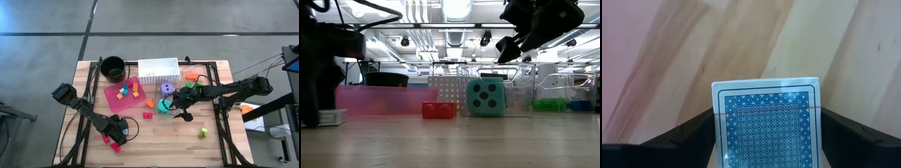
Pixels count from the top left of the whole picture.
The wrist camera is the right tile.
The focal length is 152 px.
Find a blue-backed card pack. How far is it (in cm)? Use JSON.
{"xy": [768, 124], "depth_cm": 9.1}
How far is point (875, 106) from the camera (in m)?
0.11
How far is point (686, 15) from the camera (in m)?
0.11
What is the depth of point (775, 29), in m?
0.11
